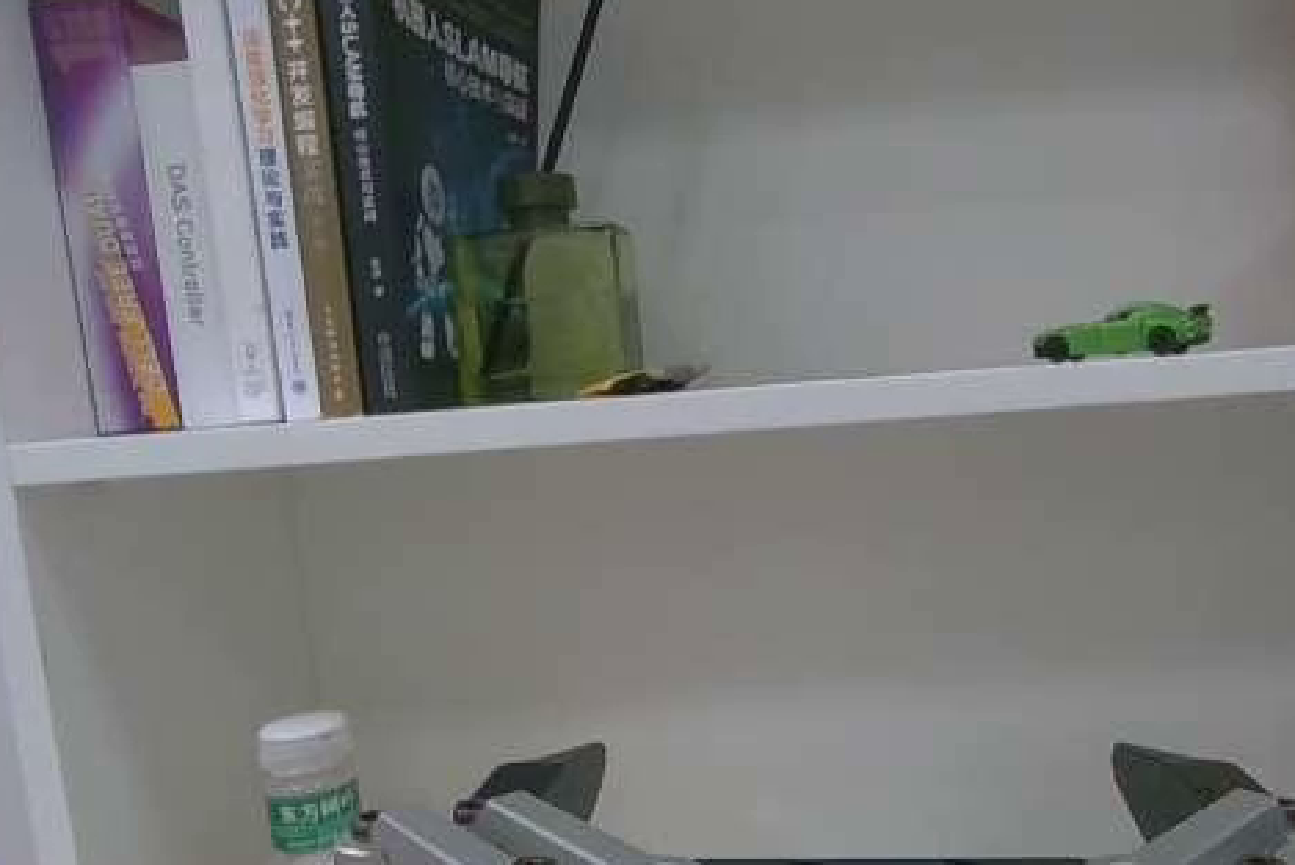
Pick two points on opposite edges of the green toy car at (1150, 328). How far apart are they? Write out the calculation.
Physical span ≈ 8.1 cm
Opposite edges: (1035, 336), (1214, 325)
Apparent span = sqrt((1214 - 1035)^2 + (336 - 325)^2) = 179 px
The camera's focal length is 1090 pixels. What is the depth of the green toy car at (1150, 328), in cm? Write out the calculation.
Depth = focal length * physical span / apparent span = 1090 * 8.1 / 179 = 49.3 cm
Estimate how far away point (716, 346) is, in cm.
68.9
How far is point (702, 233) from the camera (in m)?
0.68
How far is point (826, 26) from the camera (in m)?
0.66
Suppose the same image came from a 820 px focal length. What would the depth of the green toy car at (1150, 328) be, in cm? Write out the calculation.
Depth = focal length * physical span / apparent span = 820 * 8.1 / 179 = 37.1 cm
